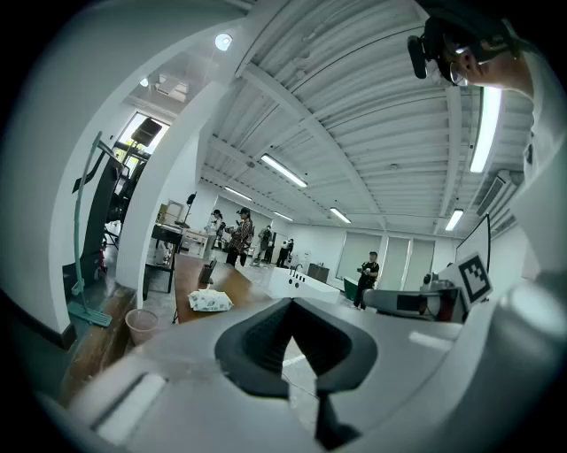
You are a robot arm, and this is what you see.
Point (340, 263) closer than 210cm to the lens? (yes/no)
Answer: no
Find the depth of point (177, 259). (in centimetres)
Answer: approximately 92.1cm
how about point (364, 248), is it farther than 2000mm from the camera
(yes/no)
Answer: yes
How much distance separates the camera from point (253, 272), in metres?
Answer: approximately 4.013m
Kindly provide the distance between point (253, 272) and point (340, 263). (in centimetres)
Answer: approximately 324.8cm
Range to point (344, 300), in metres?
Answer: approximately 3.603m
